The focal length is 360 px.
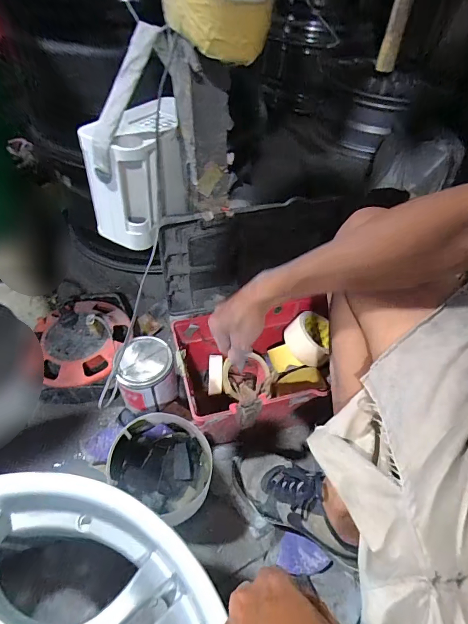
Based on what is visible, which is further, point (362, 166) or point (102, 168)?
point (362, 166)

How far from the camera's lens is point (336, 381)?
0.485 meters

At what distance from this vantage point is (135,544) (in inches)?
15.29

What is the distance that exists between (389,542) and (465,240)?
0.298 metres

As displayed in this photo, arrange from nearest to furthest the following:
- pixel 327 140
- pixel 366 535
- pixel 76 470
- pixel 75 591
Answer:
pixel 366 535 → pixel 75 591 → pixel 76 470 → pixel 327 140

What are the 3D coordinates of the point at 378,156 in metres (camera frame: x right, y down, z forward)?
(0.419, -0.450, 1.032)

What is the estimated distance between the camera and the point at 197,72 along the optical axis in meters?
0.397

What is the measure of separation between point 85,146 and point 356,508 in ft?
1.780

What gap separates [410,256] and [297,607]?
0.295 m

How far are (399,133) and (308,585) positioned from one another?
1.086 m

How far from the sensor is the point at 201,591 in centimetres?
32.9

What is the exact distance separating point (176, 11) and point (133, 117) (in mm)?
163

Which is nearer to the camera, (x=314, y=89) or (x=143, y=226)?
(x=143, y=226)

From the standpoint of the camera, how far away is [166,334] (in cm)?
81.2

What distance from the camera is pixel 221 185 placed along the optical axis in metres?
0.525

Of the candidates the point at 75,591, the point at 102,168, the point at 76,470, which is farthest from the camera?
the point at 76,470

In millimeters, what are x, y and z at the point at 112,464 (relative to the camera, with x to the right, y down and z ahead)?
(-191, 239, 559)

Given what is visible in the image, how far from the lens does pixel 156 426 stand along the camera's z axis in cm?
59.0

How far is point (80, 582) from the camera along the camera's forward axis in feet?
1.701

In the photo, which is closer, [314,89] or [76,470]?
[76,470]

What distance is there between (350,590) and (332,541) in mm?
112

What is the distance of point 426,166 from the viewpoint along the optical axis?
912mm

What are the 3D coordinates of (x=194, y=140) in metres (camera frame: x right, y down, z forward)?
(-0.052, -0.223, 0.465)
